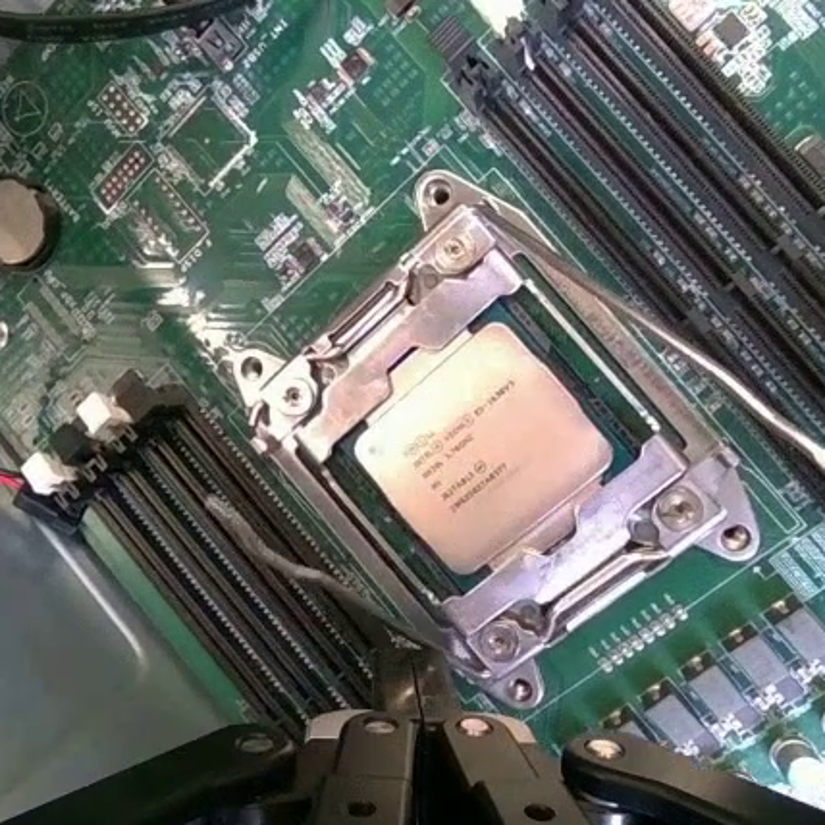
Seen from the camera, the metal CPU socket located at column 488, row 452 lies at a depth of sixteen centimetres.
